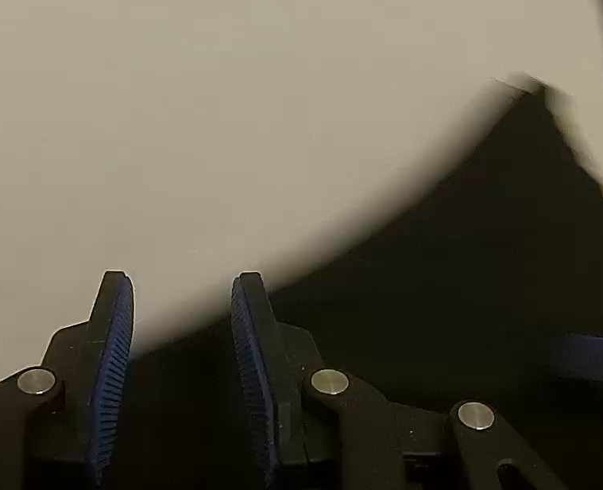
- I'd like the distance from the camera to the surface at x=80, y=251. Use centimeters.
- approximately 20.4 centimeters
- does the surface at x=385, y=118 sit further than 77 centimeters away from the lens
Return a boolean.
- false
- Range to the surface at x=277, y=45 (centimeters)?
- approximately 31.2 centimeters
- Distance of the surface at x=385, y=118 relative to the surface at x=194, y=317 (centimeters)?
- approximately 19.3 centimeters
